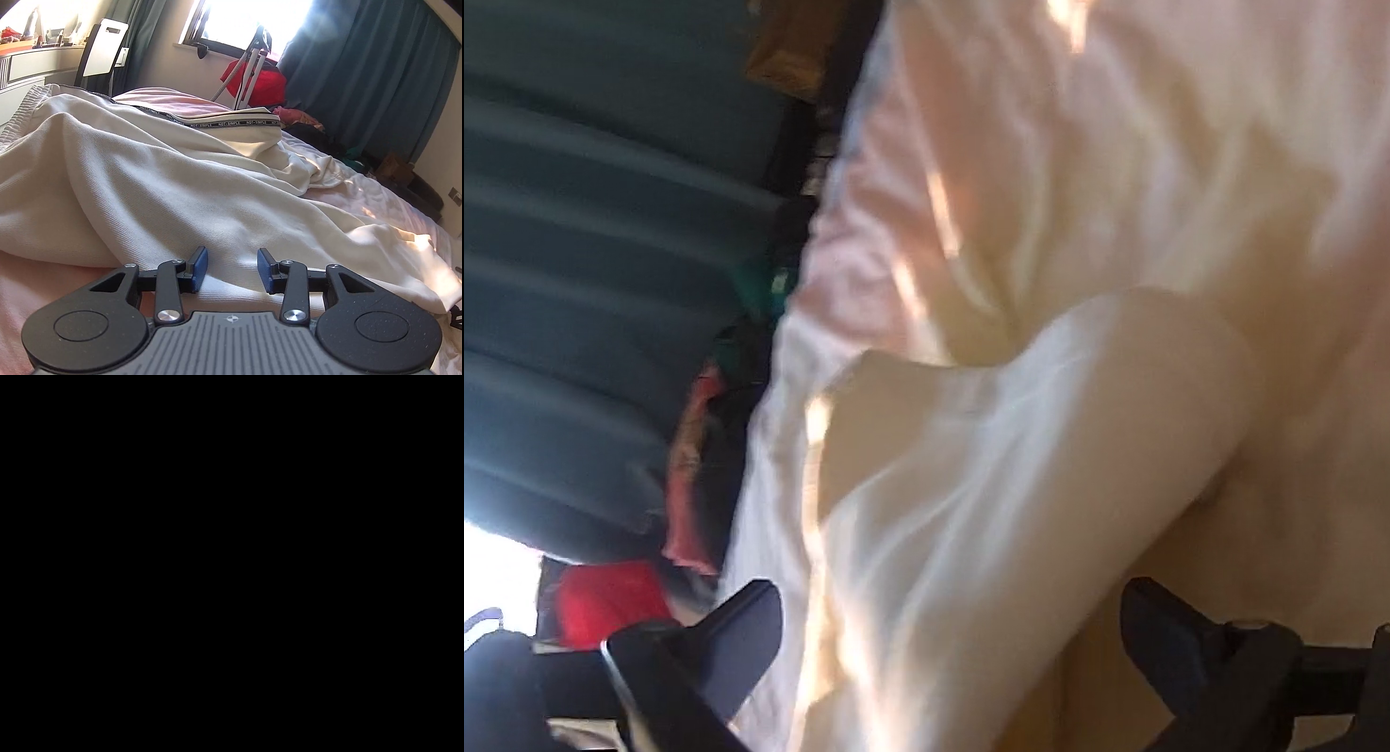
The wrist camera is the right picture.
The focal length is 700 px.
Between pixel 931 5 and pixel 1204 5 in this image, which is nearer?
pixel 1204 5

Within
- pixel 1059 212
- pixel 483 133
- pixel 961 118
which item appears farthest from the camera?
pixel 483 133

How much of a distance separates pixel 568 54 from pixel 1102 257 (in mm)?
1693

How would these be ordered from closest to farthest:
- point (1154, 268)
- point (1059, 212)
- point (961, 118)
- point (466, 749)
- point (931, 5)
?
point (466, 749)
point (1154, 268)
point (1059, 212)
point (961, 118)
point (931, 5)

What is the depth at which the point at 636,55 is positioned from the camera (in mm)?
1489

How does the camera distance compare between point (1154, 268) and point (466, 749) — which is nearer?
point (466, 749)

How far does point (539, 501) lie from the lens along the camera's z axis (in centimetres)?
139.5

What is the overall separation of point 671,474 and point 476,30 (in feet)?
4.042

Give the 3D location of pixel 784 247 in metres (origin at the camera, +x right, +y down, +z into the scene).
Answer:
(-0.243, -0.223, 1.171)

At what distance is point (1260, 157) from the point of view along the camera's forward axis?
0.581 feet

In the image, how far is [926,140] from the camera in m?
0.393

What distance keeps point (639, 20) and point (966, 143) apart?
1556 millimetres

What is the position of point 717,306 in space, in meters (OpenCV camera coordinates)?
(-0.481, -0.163, 1.562)

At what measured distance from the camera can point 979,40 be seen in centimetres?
38.1

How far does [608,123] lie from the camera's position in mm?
1470

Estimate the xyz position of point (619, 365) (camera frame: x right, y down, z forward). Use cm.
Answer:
(-69.3, -3.3, 148.3)

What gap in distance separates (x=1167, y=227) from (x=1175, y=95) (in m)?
0.054

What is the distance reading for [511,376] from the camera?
4.511 feet

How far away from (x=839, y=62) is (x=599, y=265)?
31.66 inches

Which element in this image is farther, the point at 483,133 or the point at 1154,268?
the point at 483,133

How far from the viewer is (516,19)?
1.369 m

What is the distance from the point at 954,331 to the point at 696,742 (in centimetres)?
24.8

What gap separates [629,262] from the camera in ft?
4.894
